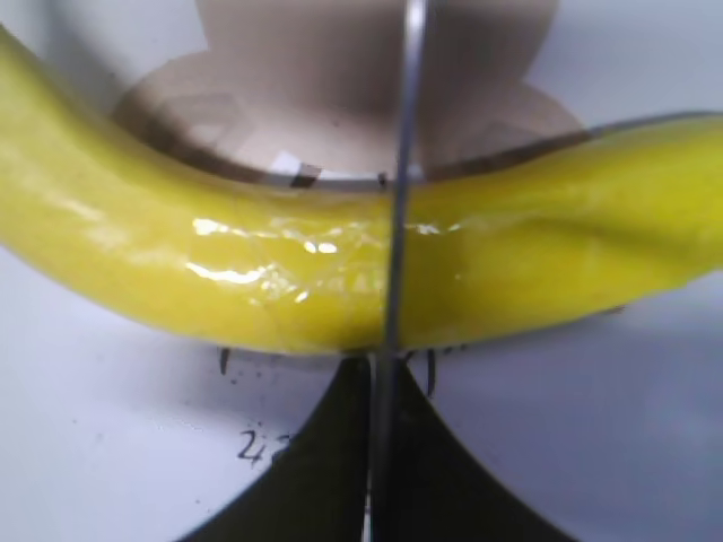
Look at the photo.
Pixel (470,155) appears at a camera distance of 12.9 cm.
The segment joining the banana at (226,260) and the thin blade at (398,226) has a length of 3.1 cm.
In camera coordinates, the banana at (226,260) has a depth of 10.0 cm.
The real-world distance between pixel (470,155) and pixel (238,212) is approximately 5.7 cm.
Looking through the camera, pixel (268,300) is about 10.1 cm away.
